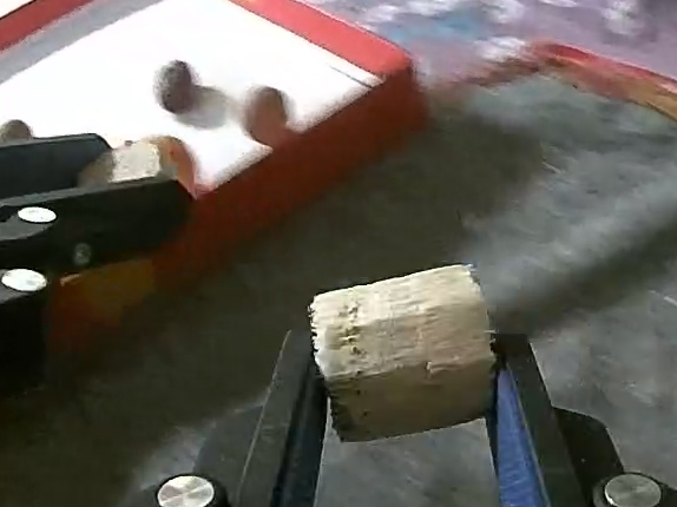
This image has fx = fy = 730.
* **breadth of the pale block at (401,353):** 2.7 centimetres
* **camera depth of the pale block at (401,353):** 11.0 centimetres
